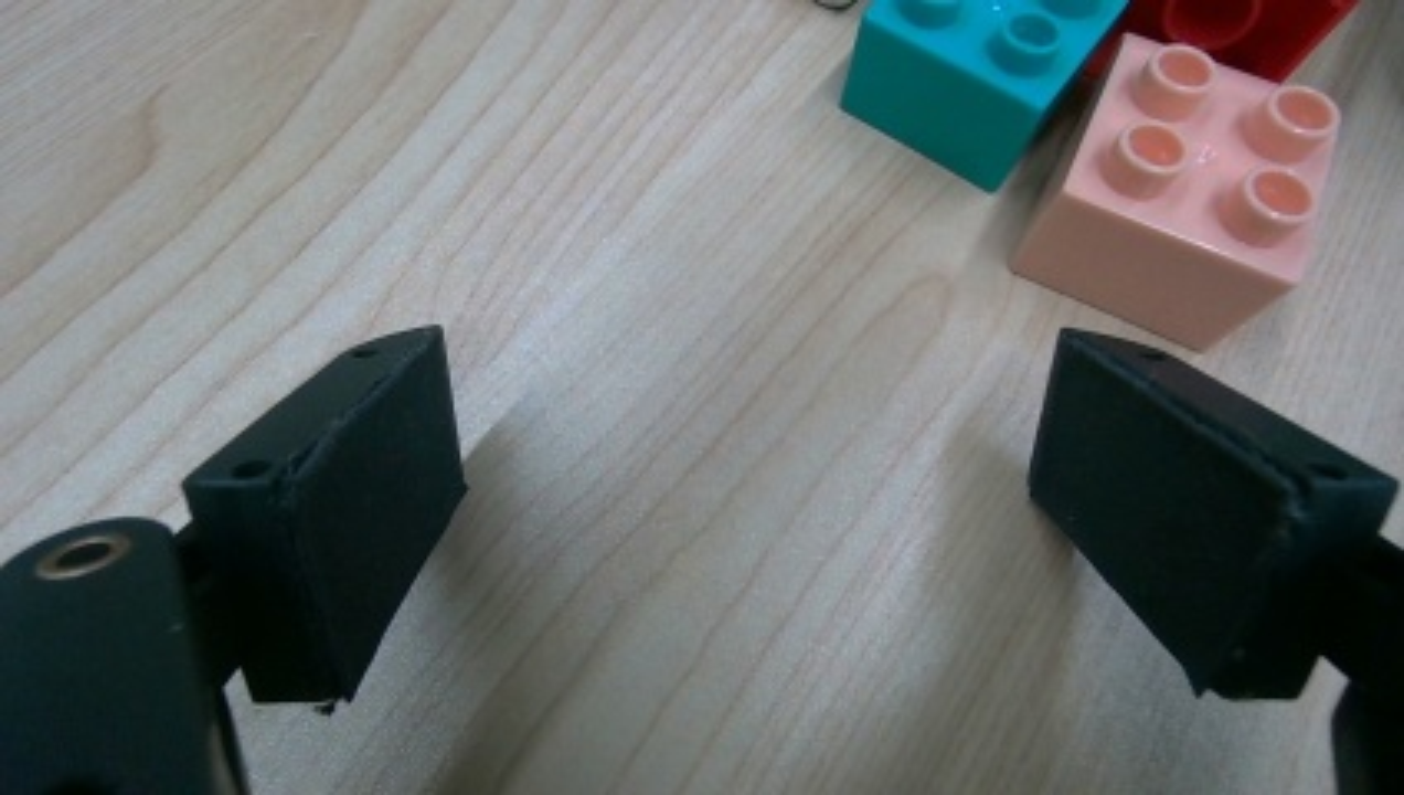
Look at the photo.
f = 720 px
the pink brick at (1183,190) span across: 1.3 inches.
